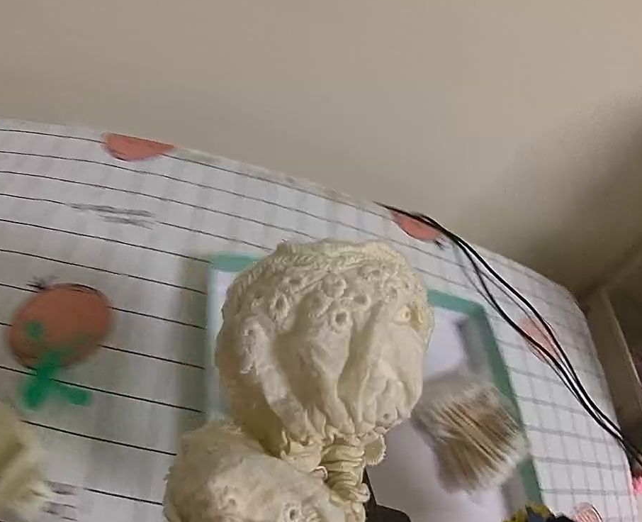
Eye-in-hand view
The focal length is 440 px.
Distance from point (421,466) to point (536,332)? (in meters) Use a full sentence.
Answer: A straight line from point (536,332) to point (421,466) would be 0.243 m long.
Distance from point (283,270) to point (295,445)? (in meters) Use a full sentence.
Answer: A straight line from point (295,445) to point (283,270) would be 0.035 m long.
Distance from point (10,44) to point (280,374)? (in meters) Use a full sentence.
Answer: A straight line from point (280,374) to point (10,44) would be 0.471 m long.
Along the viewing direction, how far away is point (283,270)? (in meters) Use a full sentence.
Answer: Point (283,270) is at a depth of 0.088 m.
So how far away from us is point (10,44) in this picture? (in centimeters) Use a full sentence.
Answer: The distance from the camera to point (10,44) is 32.6 cm.
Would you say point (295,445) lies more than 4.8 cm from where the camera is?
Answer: yes
